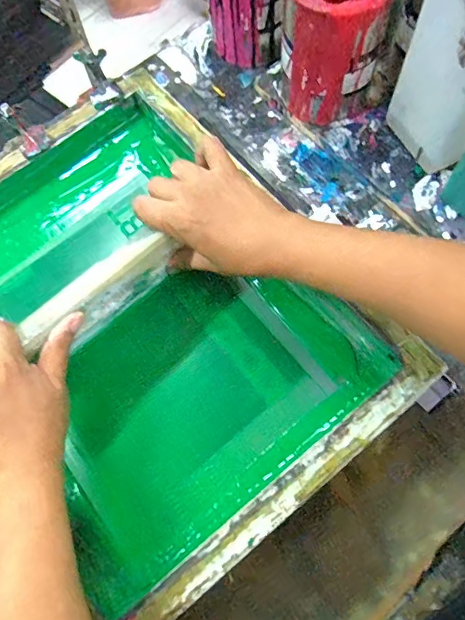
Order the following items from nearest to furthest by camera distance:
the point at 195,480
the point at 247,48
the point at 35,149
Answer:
1. the point at 195,480
2. the point at 35,149
3. the point at 247,48

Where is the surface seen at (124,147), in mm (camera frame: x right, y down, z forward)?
(-133, -199, 577)

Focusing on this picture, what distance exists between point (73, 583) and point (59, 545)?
0.092 ft

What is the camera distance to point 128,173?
1.894 ft

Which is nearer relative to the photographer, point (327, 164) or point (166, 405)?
point (166, 405)

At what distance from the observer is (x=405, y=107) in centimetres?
51.3

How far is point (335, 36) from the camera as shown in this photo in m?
0.455

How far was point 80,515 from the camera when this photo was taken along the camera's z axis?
0.436 meters

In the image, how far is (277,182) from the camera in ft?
1.840

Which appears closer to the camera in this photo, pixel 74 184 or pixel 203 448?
pixel 203 448

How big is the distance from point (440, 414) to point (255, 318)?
21.5 cm

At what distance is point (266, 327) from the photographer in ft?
1.611

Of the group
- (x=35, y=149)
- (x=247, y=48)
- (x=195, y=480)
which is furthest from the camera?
(x=247, y=48)

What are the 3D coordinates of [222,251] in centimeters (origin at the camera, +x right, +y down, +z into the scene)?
(-0.9, -5.0, 40.2)

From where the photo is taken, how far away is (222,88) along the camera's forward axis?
0.616 metres

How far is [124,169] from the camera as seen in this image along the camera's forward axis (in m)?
0.577

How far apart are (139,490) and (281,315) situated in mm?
229

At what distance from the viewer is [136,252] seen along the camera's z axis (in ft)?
1.383

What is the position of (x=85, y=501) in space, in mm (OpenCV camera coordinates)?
(-142, 186, 441)

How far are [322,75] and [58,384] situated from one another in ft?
1.363

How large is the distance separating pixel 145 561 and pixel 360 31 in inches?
21.54

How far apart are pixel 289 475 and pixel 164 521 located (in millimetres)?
131

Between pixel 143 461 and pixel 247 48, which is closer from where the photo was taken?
pixel 143 461
